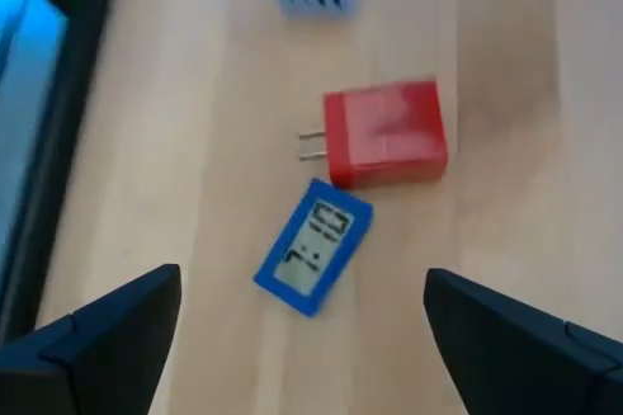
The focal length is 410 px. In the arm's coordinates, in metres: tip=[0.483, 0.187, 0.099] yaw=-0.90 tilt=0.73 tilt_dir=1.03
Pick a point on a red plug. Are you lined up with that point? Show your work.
Red plug: pixel (383, 131)
Where the gripper would land if lowered vertically: (346, 315)
Gap right in the image ≈ 0.026 m
Gap up in the image ≈ 0.081 m
Image right, in the arm's axes = (cos(yaw), sin(yaw)) = (cos(-0.90), sin(-0.90)) = (0.622, -0.783)
Image up, in the arm's axes = (-sin(yaw), cos(yaw)) = (0.783, 0.622)
Move = gap right × image right + gap up × image up = 0.026 × (0.622, -0.783) + 0.081 × (0.783, 0.622) = (0.080, 0.030) m
New position = tip + move = (0.483, 0.187) + (0.080, 0.030) = (0.563, 0.217) m
Distance to move = √(0.080² + 0.030²) = 0.085 m
Lined up (within 0.02 m)? 0.085 ≥ 0.02, so no
